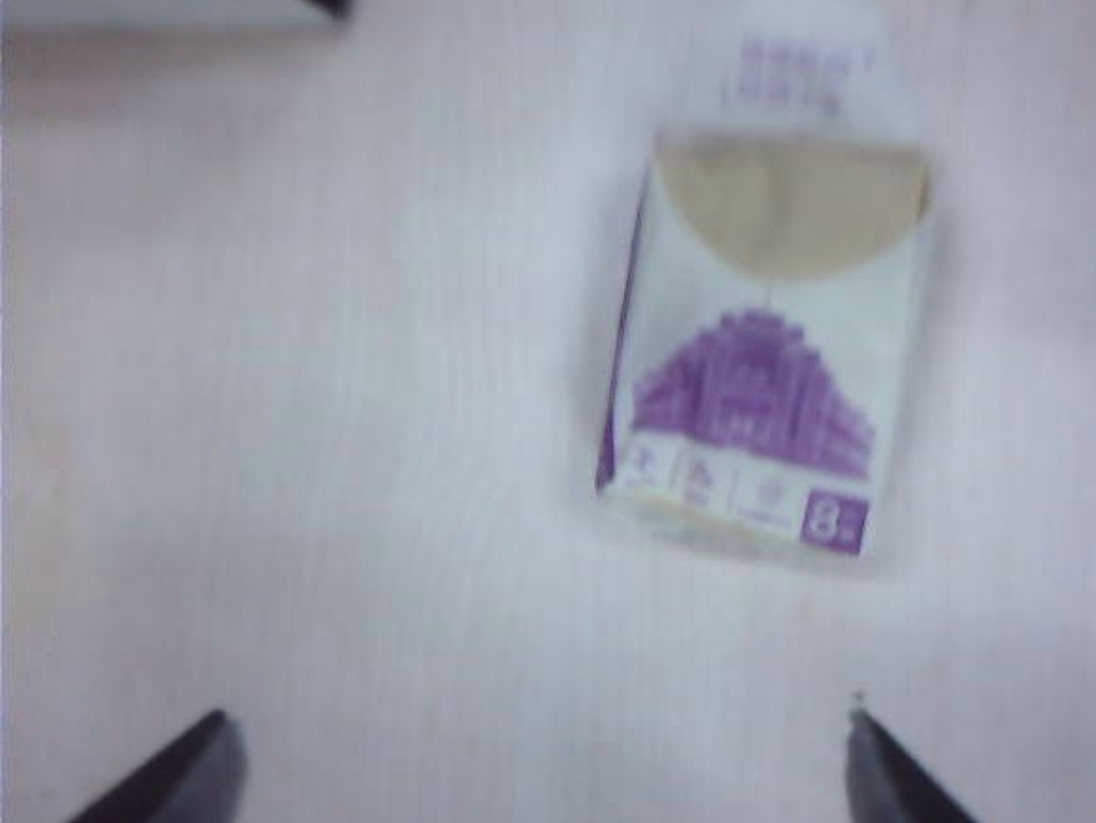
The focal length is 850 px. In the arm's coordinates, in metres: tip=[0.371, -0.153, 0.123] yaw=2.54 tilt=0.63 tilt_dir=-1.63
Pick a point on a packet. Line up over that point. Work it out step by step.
Packet: at (778, 261)
Spot straight below the gripper: (726, 590)
Offset right in the picture ~ 0.014 m
Offset up in the picture ~ 0.064 m
Picture right, in the arm's axes = (cos(yaw), sin(yaw)) = (cos(2.54), sin(2.54)) = (-0.824, 0.566)
Picture up, in the arm's axes = (-sin(yaw), cos(yaw)) = (-0.566, -0.824)
Move = offset right * picture right + offset up * picture up = 0.014 * (-0.824, 0.566) + 0.064 * (-0.566, -0.824) = (-0.048, -0.045) m
New position = tip + move = (0.371, -0.153) + (-0.048, -0.045) = (0.323, -0.198) m
Distance to move = sqrt((-0.048)**2 + (-0.045)**2) = 0.066 m
Lined up to begin with (within 0.02 m)? 0.066 >= 0.02, so no
